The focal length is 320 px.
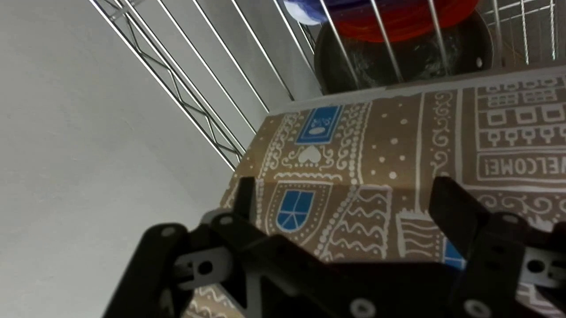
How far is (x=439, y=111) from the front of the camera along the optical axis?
0.673 ft

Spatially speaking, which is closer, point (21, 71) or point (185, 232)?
point (185, 232)

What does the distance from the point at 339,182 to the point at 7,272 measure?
360 millimetres

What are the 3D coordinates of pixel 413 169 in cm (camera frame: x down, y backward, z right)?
(0.6, -19.1, 7.5)

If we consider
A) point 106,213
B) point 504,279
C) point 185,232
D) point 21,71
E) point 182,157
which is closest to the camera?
point 504,279

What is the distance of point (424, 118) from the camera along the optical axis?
0.680 feet

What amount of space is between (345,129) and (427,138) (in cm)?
5.4

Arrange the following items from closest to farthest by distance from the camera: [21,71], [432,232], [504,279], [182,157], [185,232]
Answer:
[504,279] < [185,232] < [432,232] < [21,71] < [182,157]

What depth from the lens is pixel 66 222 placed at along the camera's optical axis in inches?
15.13

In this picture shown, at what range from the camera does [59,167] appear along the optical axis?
1.228ft

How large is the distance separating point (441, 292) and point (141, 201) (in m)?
0.464

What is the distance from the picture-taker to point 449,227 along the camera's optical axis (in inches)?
5.60

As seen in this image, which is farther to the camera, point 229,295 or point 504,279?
point 229,295

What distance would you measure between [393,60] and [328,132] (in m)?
0.288

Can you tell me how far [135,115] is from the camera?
0.461 meters

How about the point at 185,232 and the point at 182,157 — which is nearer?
the point at 185,232

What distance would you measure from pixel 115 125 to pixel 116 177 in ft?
0.228

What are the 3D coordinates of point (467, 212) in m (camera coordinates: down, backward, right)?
(0.021, -0.129, 0.073)

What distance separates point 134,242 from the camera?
465 mm

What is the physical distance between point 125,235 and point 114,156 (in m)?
0.112

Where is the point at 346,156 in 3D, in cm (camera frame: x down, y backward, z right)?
(-0.2, -21.5, 4.0)

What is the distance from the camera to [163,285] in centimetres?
8.7

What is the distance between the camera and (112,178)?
0.433m
